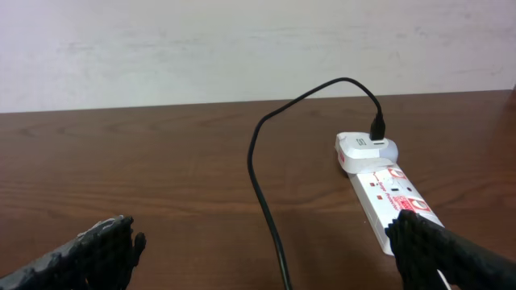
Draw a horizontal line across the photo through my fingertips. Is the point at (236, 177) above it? Yes.
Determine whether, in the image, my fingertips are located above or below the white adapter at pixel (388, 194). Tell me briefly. The fingertips appear below the white adapter at pixel (388, 194) in the image.
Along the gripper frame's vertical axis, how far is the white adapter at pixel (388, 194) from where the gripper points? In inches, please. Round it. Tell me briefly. Shift 4 inches down.
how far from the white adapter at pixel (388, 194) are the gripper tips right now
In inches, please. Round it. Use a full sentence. The gap between the jaw tips and the white adapter at pixel (388, 194) is about 10 inches.
